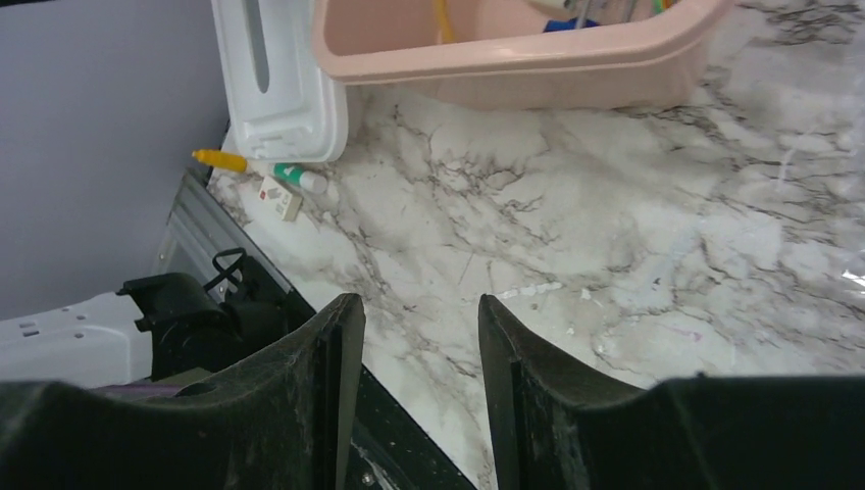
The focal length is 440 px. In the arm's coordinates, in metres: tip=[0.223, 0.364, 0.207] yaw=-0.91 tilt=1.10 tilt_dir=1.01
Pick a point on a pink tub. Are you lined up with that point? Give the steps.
Pink tub: pixel (614, 65)
Where the gripper would land if it went straight down: (583, 302)
Error right in the picture ≈ 0.057 m
Error up in the picture ≈ 0.088 m
Picture right, in the arm's axes = (cos(yaw), sin(yaw)) = (cos(-0.91), sin(-0.91)) = (0.614, -0.790)
Picture up, in the arm's axes = (-sin(yaw), cos(yaw)) = (0.790, 0.614)
Move = error right × picture right + error up × picture up = 0.057 × (0.614, -0.790) + 0.088 × (0.790, 0.614) = (0.105, 0.009) m
Target = tip + move = (0.223, 0.364) + (0.105, 0.009) = (0.328, 0.373) m
Distance to move = √(0.105² + 0.009²) = 0.105 m
Lined up (within 0.02 m)? 0.105 ≥ 0.02, so no
